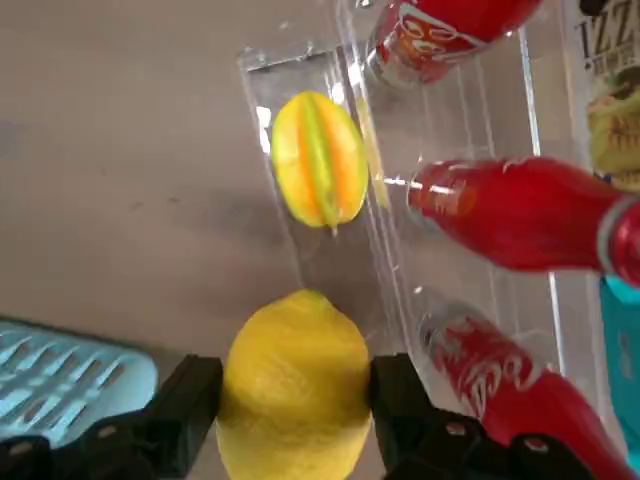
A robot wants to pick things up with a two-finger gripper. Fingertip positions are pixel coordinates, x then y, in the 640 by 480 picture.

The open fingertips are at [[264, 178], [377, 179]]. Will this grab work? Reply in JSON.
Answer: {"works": true}

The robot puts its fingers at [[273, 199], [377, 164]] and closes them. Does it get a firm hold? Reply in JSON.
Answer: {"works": true}

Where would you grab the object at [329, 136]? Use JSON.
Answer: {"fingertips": [[263, 176], [375, 147]]}

